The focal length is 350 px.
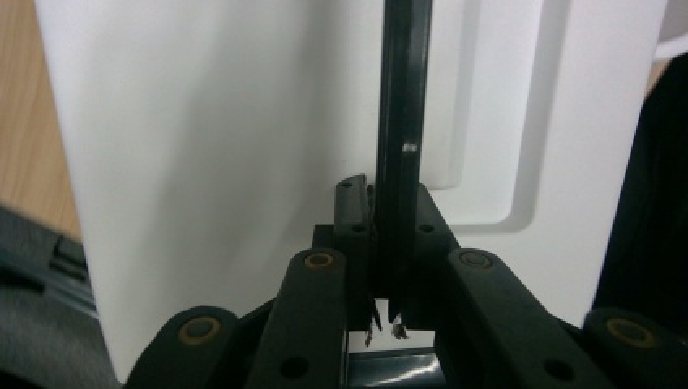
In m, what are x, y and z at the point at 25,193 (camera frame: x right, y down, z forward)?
(-0.308, -0.001, 0.337)

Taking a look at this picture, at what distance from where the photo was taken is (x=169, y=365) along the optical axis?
2.04 inches

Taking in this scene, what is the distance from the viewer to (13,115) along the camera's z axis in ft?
1.062

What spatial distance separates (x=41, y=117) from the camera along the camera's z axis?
0.322 m

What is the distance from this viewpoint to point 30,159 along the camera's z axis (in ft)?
1.084

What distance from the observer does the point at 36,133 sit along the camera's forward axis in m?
0.325

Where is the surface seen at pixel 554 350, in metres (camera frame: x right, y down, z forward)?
(0.031, 0.023, 0.052)

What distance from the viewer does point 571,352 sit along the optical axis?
0.052 metres

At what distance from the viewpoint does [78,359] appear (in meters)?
1.043

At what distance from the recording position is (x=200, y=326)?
0.060 meters

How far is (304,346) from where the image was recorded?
0.175ft

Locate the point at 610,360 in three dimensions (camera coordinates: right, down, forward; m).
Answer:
(0.042, 0.026, 0.055)
